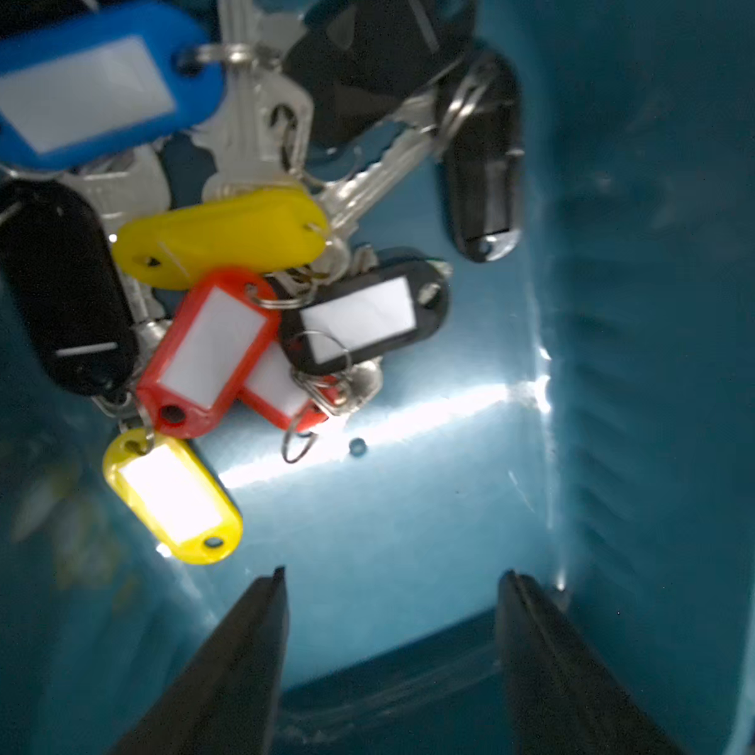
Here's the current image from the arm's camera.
At its longest, the red-tagged key at x=220, y=334 measures roughly 4.6 cm.
Of the blue tag at x=69, y=92 and the red-tagged key at x=220, y=334, nearest the camera position is the blue tag.
At its longest, the small yellow-tagged key at x=162, y=480 measures roughly 4.7 cm.
The width of the small yellow-tagged key at x=162, y=480 is 2.2 cm.
Measured point to point, the red-tagged key at x=220, y=334 and the blue tag at x=69, y=92 are 5.2 cm apart.
